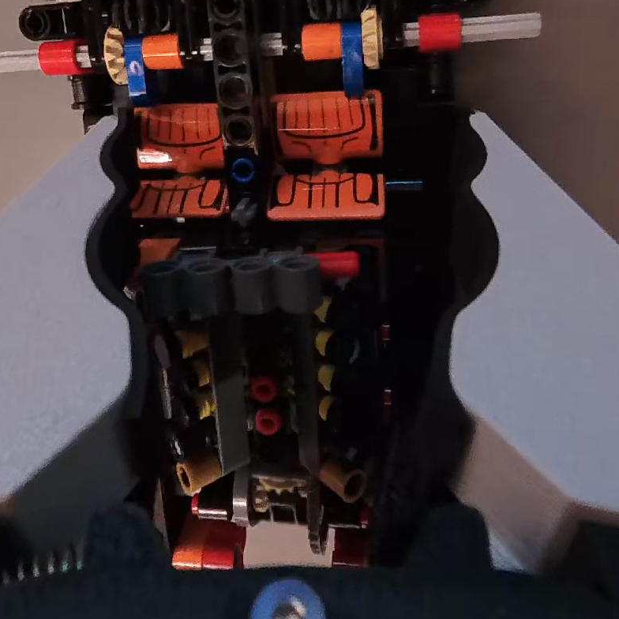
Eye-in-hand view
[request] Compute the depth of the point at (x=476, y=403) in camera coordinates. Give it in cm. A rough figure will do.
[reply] 7 cm.
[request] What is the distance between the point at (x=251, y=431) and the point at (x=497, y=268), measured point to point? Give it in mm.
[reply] 72 mm.
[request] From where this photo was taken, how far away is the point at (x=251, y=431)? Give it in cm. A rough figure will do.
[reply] 14 cm.
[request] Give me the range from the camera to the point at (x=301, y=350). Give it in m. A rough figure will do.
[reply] 0.13 m.
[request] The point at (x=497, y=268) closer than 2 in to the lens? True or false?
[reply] False.
